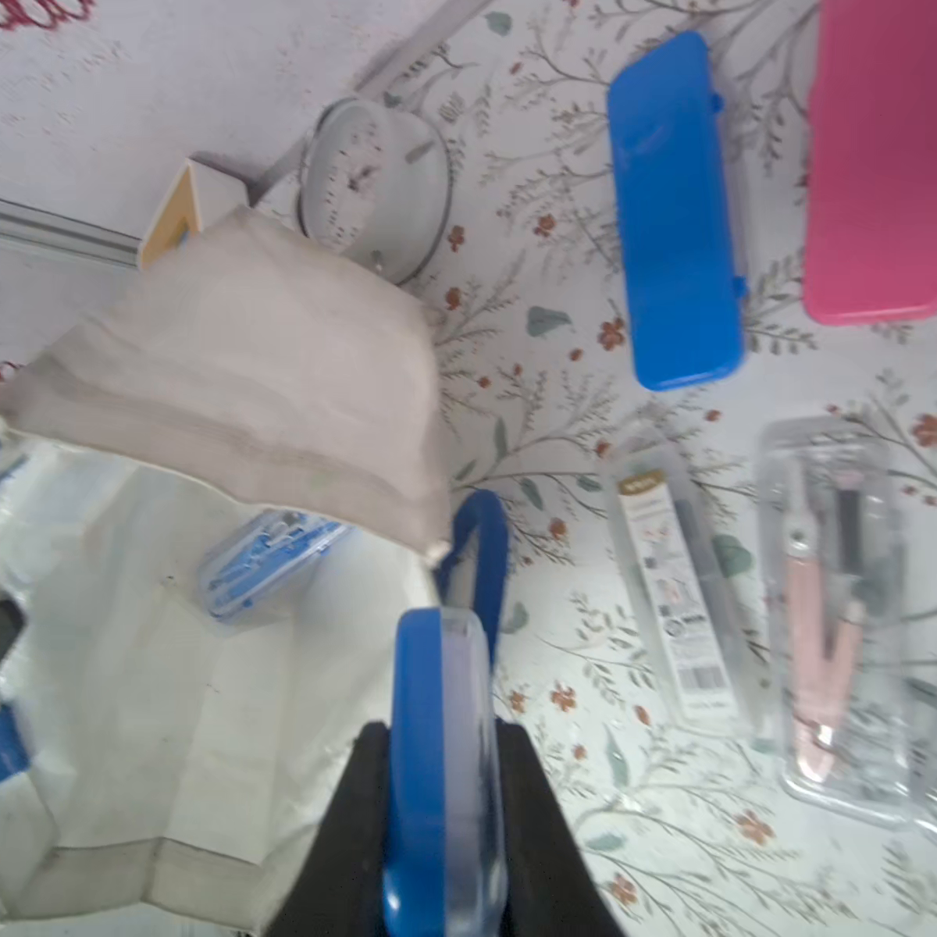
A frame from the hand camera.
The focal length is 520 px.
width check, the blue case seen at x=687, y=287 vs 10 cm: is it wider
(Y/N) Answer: N
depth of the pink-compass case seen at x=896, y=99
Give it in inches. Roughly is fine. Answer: Around 8 in.
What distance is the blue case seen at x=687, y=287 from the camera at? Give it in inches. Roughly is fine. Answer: Close to 10 in.
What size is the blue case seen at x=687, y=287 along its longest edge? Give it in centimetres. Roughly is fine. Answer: I make the blue case seen at x=687, y=287 about 16 cm.
